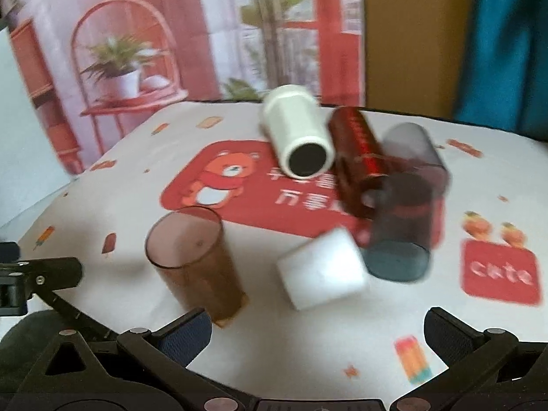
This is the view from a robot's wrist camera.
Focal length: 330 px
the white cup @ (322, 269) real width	68 millimetres
